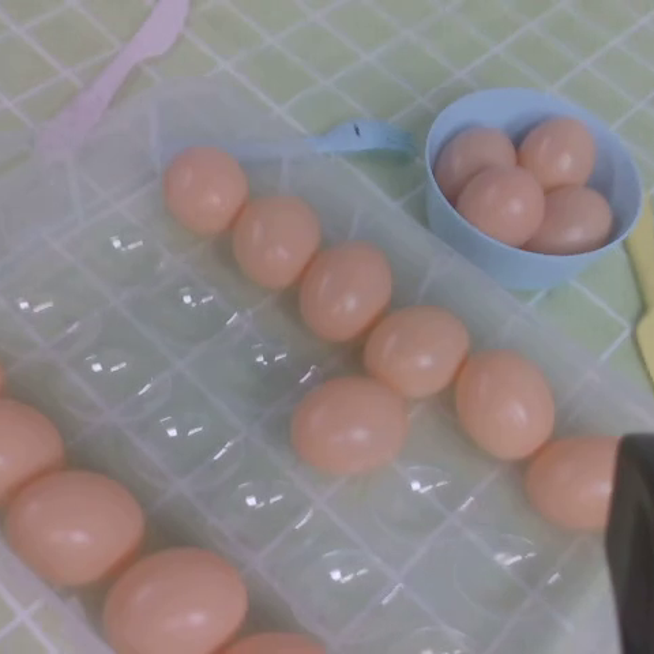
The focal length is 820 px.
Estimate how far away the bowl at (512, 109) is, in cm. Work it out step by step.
True size: about 12.0 cm
Edge pixels: (438, 115), (610, 248)
Size in the image = sqrt((610 - 438)^2 + (248 - 115)^2) = 217 px
Distance = focal length * true size / size in the image = 820 * 12.0 / 217 = 45.3 cm
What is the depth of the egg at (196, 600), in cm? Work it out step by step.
True size: about 5.2 cm
Edge pixels: (105, 600), (247, 600)
Size in the image = 247 - 105 = 142 px
Distance = focal length * true size / size in the image = 820 * 5.2 / 142 = 30.0 cm
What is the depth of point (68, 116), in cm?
47.6
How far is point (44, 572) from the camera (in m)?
0.312
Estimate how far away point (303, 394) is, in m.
0.398
